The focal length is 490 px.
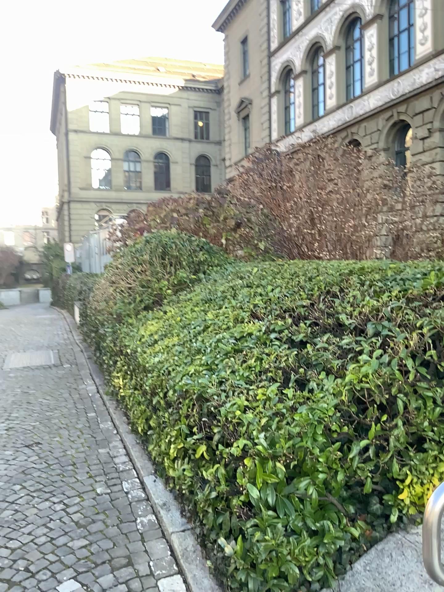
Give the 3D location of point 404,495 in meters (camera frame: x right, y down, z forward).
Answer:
(0.82, 0.92, 2.21)

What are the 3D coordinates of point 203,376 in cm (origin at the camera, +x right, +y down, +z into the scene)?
(-11, 54, 306)

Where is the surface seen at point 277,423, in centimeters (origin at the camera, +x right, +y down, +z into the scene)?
(25, 60, 222)

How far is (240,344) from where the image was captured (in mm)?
3260

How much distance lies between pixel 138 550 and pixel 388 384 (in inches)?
64.3

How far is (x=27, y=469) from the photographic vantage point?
3807mm

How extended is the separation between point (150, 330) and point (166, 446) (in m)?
1.76

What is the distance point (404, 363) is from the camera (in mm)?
2350

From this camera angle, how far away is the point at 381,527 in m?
2.27

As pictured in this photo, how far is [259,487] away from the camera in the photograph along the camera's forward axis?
219 centimetres

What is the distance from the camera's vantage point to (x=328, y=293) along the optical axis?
137 inches

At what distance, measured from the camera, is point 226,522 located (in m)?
2.42

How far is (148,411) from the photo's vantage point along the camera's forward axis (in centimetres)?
388

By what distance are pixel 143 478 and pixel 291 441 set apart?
1846 millimetres

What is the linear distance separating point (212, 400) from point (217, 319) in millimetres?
1358

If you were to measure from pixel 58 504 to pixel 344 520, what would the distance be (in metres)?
1.99

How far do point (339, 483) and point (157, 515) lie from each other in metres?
1.39

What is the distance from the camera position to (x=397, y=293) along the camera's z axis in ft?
9.81
